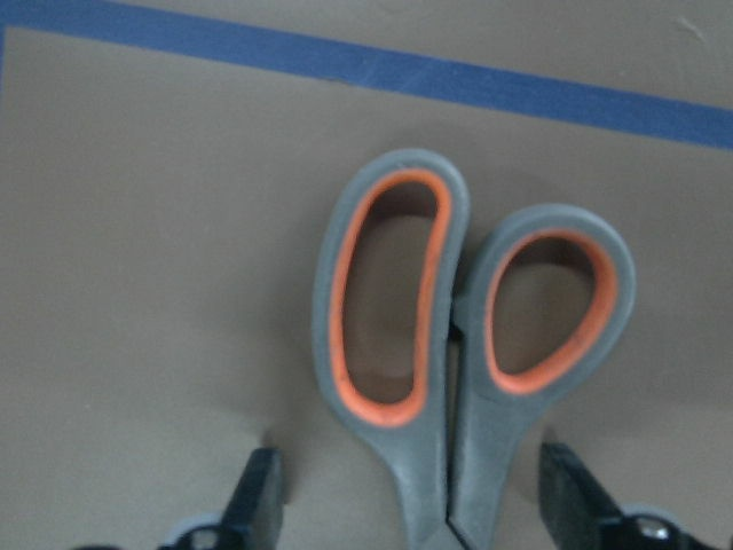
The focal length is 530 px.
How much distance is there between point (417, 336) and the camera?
0.456ft

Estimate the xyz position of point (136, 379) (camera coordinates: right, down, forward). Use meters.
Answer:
(-0.064, 0.029, 0.148)

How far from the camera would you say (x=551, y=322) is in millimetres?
145

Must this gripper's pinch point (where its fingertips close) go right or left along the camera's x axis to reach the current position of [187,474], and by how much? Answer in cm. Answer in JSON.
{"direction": "left", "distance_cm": 6.3}

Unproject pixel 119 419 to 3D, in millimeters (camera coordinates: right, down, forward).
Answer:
(-70, 40, 149)

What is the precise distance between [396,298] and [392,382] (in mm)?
23

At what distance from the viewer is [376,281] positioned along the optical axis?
0.144 m

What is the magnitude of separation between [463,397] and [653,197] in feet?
0.240

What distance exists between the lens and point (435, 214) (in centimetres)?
14.1

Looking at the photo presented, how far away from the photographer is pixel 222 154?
140mm

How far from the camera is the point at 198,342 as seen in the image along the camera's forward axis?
0.146 meters

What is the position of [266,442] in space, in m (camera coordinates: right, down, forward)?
(-0.029, 0.047, 0.150)

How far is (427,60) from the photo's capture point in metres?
0.137

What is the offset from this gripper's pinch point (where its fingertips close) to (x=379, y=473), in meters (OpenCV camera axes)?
(-0.009, -0.002, -0.010)

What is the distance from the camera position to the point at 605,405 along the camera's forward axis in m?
0.148

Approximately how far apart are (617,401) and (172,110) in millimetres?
144

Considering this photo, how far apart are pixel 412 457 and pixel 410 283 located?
0.151 ft

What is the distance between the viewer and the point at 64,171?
0.462ft

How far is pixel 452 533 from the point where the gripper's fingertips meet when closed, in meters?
0.023

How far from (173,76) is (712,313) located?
0.516 ft

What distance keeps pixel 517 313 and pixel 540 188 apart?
34mm
